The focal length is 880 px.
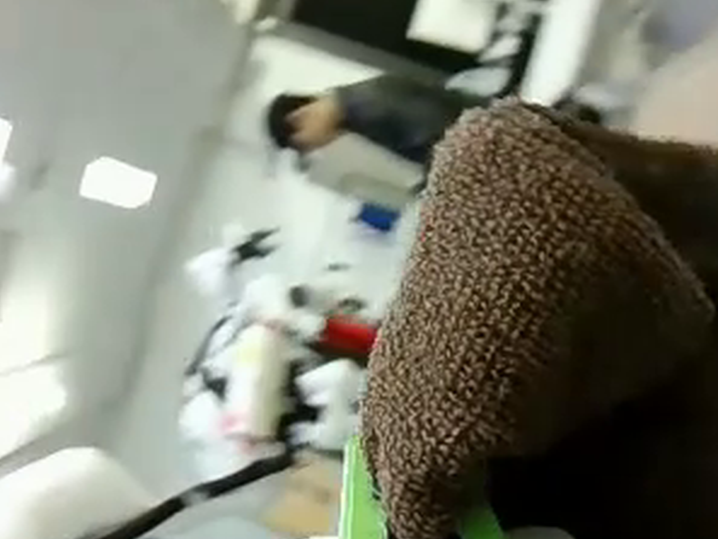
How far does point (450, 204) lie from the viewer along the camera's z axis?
11.8 centimetres

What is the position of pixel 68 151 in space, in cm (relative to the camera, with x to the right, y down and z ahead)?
(-129.3, -53.0, 377.5)

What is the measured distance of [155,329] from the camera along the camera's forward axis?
5.65 m

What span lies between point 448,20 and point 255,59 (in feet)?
6.09

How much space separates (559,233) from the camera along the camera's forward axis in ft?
0.36

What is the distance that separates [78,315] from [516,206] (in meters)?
4.63

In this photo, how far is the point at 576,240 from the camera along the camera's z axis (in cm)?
10.9

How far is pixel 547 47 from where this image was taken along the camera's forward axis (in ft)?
6.47

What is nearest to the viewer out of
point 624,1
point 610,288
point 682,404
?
point 610,288

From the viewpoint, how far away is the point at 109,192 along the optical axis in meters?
4.44

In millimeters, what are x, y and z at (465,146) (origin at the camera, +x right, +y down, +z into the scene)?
(15, -17, 118)

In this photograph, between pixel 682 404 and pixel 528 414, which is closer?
pixel 528 414

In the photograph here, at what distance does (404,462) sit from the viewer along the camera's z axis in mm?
115

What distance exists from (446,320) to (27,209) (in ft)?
12.07

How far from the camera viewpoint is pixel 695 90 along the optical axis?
82.4 centimetres

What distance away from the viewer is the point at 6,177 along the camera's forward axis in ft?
10.60

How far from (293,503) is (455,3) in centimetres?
302.2

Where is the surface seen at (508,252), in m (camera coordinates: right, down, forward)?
(0.019, -0.002, 0.111)

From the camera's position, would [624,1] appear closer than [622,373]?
No

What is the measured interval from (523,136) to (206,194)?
6.03 m

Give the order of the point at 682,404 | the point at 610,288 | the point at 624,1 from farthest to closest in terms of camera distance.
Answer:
the point at 624,1
the point at 682,404
the point at 610,288

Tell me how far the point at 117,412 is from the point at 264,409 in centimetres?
513.1
